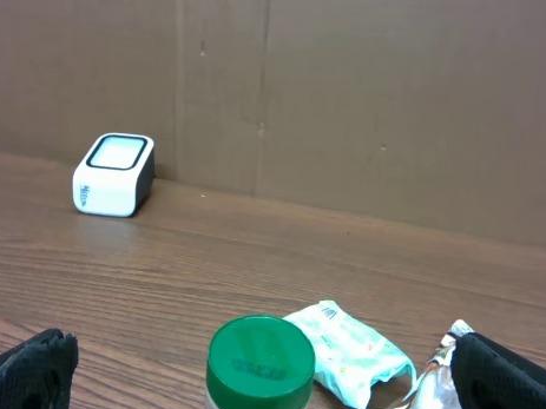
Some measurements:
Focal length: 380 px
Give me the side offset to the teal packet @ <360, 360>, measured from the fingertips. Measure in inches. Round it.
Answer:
3 in to the right
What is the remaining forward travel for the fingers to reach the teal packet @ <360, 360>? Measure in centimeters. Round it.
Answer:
approximately 16 cm
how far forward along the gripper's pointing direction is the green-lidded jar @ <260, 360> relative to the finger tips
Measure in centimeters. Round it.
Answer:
approximately 9 cm
